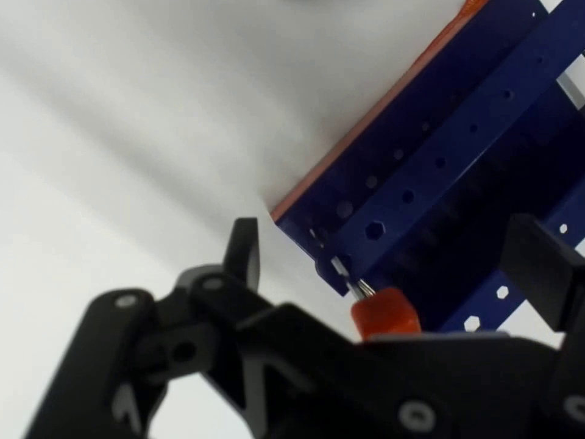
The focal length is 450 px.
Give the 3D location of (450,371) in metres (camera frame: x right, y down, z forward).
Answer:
(0.030, 0.029, 0.083)

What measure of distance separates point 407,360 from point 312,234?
15.6 cm

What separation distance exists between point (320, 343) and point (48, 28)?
0.242 meters

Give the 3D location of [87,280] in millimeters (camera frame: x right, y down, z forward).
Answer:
(-117, 35, 263)

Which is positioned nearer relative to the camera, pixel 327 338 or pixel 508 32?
pixel 327 338

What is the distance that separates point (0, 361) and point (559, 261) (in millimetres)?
291

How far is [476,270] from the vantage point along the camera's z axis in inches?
9.34

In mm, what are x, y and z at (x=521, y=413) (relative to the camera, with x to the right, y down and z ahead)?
(39, 33, 73)

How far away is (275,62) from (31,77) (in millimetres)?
129

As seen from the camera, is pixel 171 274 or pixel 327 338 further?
pixel 171 274

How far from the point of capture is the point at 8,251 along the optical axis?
0.843ft

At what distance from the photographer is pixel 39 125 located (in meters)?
0.249

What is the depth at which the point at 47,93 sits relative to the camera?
247 millimetres

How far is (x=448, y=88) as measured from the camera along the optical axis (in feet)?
0.768

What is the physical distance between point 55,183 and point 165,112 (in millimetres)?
71

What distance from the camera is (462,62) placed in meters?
0.233

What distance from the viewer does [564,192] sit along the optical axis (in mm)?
226

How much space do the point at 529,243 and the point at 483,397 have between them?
0.078m

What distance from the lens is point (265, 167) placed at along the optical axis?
0.263 metres

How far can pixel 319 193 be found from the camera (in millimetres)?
239
